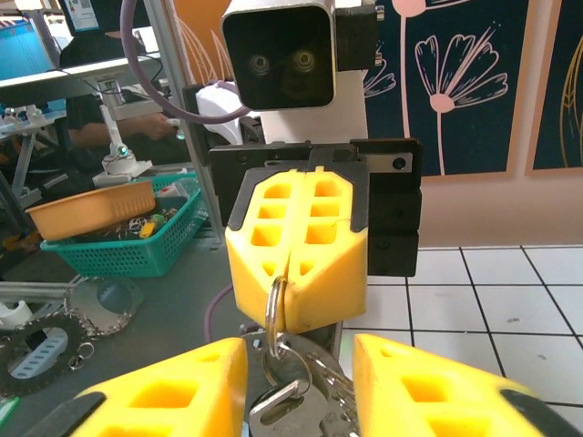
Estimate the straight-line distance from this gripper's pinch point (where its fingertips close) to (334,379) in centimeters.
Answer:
2.4

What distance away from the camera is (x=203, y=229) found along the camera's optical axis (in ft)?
2.867

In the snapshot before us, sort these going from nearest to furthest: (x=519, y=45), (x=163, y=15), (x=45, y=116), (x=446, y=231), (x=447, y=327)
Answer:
(x=447, y=327), (x=519, y=45), (x=163, y=15), (x=446, y=231), (x=45, y=116)

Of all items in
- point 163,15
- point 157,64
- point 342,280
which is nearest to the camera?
point 342,280

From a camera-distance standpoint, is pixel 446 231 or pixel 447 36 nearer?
pixel 447 36

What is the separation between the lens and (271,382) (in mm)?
112

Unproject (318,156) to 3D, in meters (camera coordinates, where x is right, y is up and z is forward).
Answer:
(0.012, 0.030, 0.162)

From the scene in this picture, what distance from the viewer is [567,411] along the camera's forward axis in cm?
37.9

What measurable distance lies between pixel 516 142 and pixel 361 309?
641 mm

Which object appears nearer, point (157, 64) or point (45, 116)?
point (157, 64)

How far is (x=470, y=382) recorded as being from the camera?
2.56 inches

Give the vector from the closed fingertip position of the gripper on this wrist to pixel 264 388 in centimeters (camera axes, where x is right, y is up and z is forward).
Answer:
(-1.1, -1.8, 2.1)

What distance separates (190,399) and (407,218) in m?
0.136

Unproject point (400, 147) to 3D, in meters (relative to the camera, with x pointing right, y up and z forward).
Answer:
(0.053, 0.036, 0.174)

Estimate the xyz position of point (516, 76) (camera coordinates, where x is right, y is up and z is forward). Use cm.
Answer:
(36.1, 23.5, 57.3)

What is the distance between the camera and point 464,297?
546 mm

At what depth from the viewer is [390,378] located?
0.222 ft

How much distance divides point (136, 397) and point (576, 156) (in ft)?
2.514

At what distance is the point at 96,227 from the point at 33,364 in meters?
0.243

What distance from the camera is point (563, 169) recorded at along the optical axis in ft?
2.049

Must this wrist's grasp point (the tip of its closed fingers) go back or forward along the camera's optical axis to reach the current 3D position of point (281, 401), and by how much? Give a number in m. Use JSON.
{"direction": "forward", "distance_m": 0.018}

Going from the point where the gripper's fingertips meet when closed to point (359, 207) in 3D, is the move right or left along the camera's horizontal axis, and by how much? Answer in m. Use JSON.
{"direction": "right", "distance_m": 0.022}

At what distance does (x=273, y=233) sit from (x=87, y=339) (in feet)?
1.950

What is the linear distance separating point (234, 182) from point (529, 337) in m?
0.475

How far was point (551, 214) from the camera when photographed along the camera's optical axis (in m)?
0.659

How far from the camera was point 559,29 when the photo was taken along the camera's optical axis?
533mm
